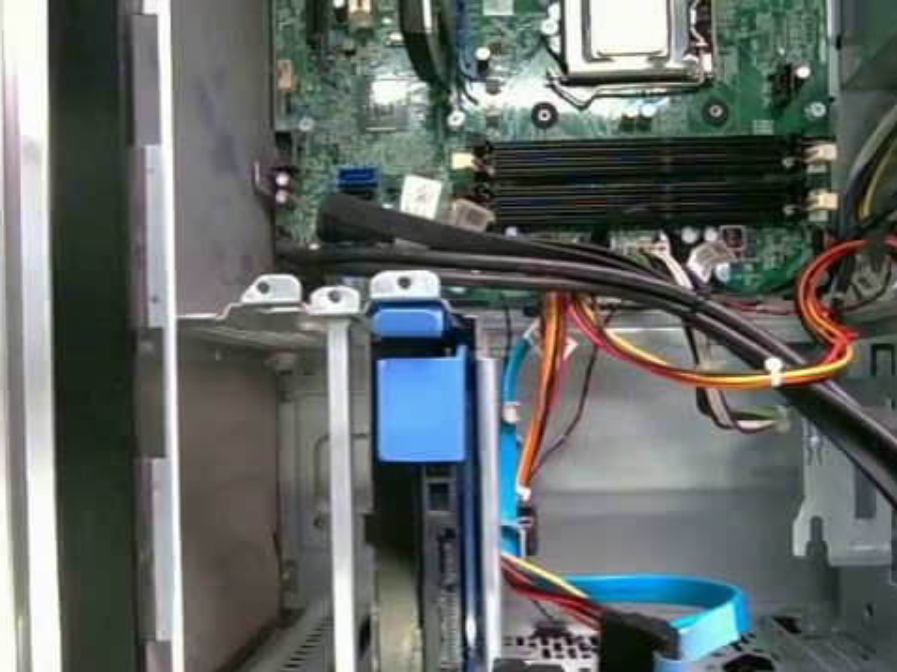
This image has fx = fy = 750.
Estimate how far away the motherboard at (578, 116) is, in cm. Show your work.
Physical span ≈ 24.1 cm
Edges: (276, 116), (828, 116)
Span in the image = 828 - 276 = 552 px
Distance = focal length × physical span / span in the image = 750 × 24.1 / 552 = 32.7 cm
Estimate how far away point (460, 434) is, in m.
0.187
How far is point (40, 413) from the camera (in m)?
0.353
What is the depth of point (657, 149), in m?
0.318
